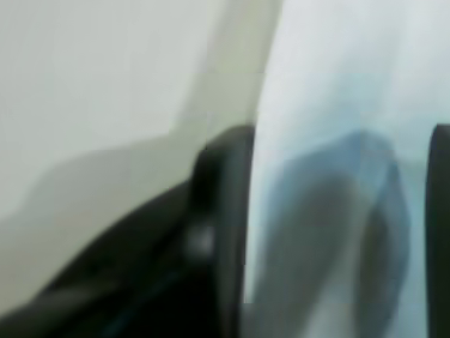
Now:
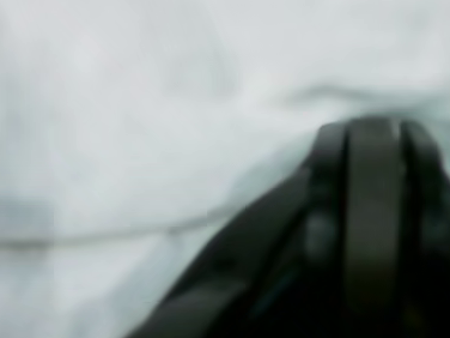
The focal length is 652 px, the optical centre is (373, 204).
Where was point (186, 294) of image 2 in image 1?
on the gripper
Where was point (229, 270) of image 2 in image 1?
on the gripper
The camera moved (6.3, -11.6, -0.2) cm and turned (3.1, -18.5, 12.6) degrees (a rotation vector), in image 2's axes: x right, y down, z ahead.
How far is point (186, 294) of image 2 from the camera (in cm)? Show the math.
In image 1: it moves with the camera, so can't triangulate
Depth by eye ≈ 8.0 cm
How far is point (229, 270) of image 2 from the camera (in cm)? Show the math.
In image 1: it moves with the camera, so can't triangulate
Depth by eye ≈ 8.5 cm
